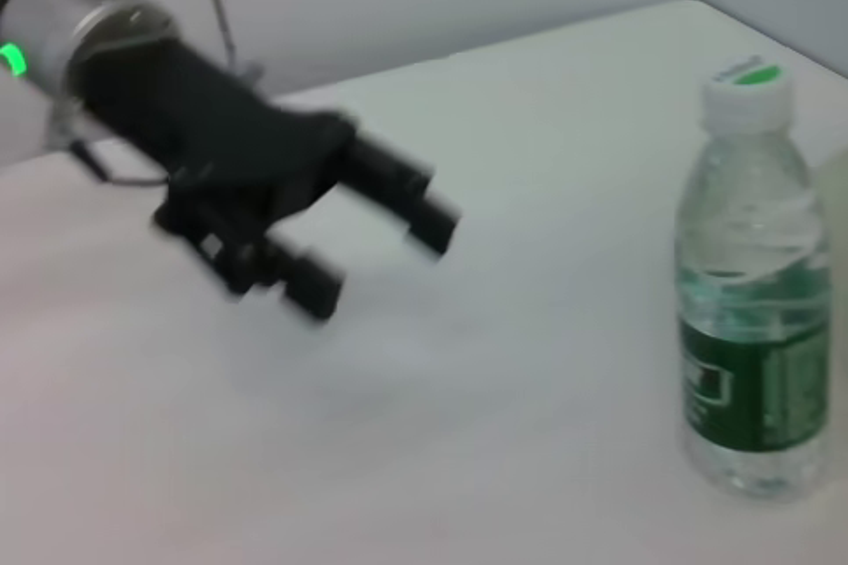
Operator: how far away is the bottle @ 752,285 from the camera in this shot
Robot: 38.3 centimeters.
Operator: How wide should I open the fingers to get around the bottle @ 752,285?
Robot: 5.7 centimeters.
